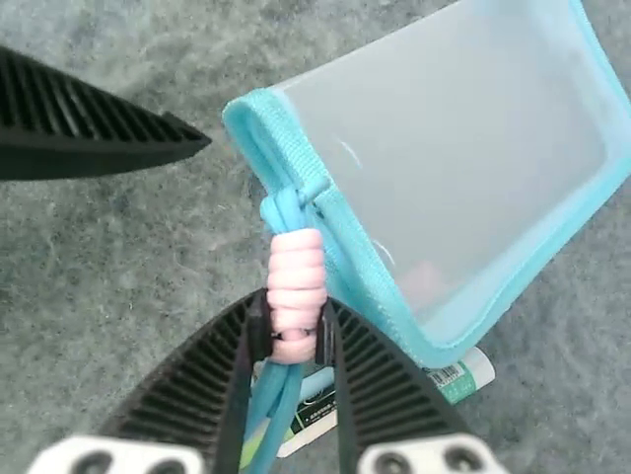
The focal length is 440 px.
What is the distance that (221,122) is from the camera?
220 mm

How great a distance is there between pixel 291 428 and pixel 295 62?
0.581 feet

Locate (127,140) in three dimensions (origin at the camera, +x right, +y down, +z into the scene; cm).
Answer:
(-4.7, -2.3, 10.6)

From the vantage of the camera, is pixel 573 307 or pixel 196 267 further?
pixel 573 307

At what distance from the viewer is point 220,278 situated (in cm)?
21.4

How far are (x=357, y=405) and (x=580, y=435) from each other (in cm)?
21.3

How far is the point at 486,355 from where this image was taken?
0.783 feet

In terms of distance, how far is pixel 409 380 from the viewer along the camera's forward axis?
0.095 metres

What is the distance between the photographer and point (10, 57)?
9.0 cm

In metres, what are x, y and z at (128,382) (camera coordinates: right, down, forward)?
(-0.089, 0.066, 0.202)

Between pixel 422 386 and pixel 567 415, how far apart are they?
0.195 meters

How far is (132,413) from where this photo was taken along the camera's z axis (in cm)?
8.3

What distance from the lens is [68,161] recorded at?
3.80 inches

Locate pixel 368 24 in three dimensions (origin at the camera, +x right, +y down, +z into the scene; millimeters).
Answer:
(23, -114, 240)

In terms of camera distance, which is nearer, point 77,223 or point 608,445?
point 77,223

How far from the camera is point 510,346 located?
9.50 inches

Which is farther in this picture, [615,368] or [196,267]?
[615,368]

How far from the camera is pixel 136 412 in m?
0.083

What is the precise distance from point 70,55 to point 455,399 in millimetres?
246

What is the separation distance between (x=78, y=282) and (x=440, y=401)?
17.6cm

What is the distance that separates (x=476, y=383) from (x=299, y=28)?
201 millimetres

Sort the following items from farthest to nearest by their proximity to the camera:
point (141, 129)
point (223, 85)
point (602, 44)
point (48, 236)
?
1. point (602, 44)
2. point (223, 85)
3. point (48, 236)
4. point (141, 129)

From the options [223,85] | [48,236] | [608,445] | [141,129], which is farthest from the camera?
[608,445]
